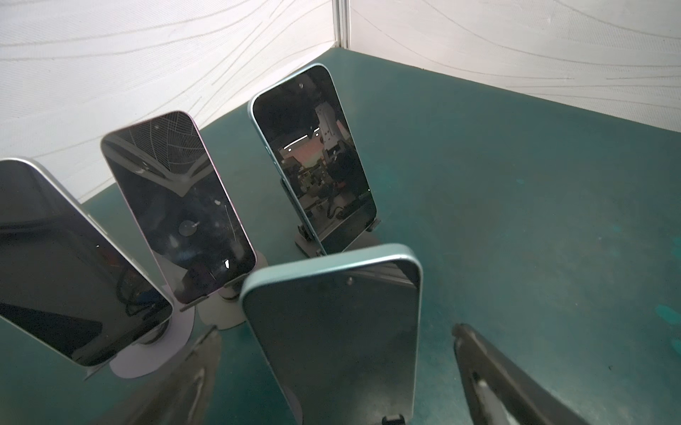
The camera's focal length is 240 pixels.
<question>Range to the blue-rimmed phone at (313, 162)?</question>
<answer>About 190 millimetres.</answer>
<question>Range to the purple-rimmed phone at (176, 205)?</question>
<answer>About 198 millimetres.</answer>
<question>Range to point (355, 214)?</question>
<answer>About 229 millimetres.</answer>
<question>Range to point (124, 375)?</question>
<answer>About 225 millimetres.</answer>
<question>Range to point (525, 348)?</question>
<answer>About 212 millimetres.</answer>
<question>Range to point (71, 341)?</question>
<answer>About 174 millimetres.</answer>
